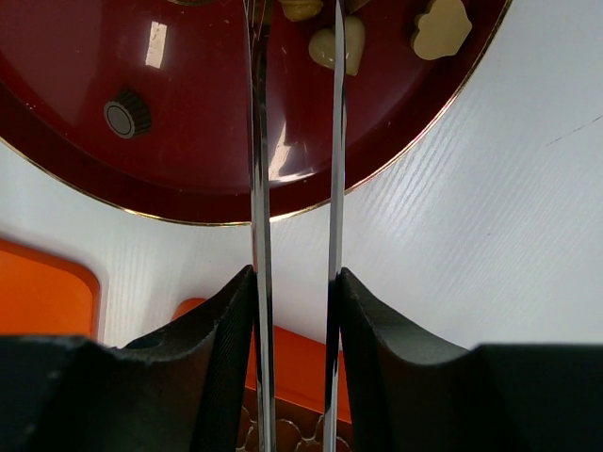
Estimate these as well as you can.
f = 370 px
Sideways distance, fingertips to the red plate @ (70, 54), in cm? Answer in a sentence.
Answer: The left/right displacement of the red plate relative to the tool tip is 12.5 centimetres left.
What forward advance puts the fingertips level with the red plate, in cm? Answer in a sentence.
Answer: Measured along the approach axis, the fingertips are short of the red plate by 11.8 centimetres.
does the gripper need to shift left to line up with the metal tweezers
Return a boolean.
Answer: False
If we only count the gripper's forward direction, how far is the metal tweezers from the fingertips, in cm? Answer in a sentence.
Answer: The metal tweezers lie ahead of the gripper tips, along the gripper axis, by 7.2 centimetres.
